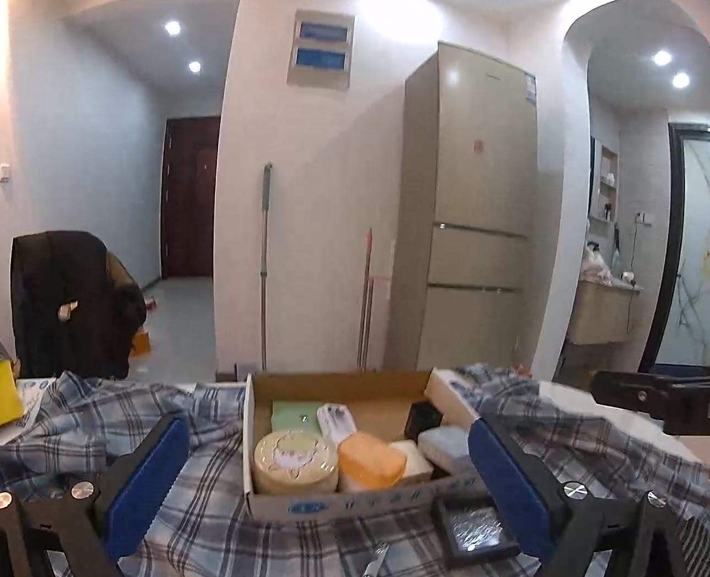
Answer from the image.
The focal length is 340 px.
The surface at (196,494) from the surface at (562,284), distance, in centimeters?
About 187.9 cm.
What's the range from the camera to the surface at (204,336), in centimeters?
Estimated at 235.1 cm.
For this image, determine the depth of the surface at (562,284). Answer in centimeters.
Close to 159.5 cm.
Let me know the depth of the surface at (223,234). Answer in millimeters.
Roughly 1592 mm.
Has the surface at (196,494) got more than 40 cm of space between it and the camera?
No.
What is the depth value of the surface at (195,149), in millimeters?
About 3689 mm.
